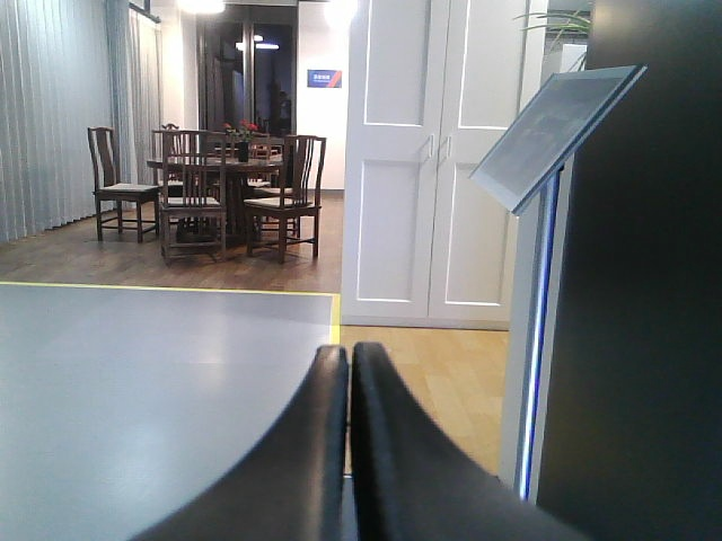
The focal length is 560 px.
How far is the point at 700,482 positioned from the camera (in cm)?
69.1

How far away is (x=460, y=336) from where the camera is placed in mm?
2782

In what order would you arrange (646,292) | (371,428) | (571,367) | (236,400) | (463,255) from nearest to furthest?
(371,428) → (646,292) → (571,367) → (236,400) → (463,255)

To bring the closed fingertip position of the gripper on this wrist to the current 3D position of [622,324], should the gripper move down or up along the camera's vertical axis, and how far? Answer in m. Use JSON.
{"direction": "down", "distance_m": 0.086}

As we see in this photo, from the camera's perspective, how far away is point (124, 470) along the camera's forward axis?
168.2 centimetres

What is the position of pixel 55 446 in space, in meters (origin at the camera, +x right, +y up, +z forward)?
(-0.940, -0.639, 1.839)

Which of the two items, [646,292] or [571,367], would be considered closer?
[646,292]

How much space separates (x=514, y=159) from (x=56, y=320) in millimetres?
2868

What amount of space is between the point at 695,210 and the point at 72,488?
167.1 cm

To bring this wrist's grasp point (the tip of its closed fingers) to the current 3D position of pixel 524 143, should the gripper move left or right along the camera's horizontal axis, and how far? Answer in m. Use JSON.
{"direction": "right", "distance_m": 0.243}

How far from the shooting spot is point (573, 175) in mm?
1067

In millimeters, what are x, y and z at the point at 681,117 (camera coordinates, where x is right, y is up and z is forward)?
(448, 177, 751)

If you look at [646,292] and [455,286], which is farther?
[455,286]

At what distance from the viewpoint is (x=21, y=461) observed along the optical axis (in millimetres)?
1774

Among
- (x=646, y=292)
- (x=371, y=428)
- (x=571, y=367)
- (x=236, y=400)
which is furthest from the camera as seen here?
(x=236, y=400)

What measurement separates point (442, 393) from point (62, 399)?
57.52 inches

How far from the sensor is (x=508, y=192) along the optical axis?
0.710 meters

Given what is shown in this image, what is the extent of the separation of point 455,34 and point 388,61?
12.97 inches

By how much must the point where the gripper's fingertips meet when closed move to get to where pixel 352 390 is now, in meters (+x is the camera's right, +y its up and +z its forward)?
(0.001, 0.005, -0.019)

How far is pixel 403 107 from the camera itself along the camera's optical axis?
268.9 centimetres

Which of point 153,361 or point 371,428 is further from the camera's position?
point 153,361

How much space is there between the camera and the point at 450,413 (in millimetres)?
2089

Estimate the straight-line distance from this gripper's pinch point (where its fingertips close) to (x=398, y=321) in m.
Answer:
2.822

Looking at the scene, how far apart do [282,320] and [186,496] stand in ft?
4.531

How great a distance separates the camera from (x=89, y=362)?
2430 mm

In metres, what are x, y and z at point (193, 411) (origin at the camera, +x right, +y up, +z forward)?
(-0.549, -0.585, 2.031)
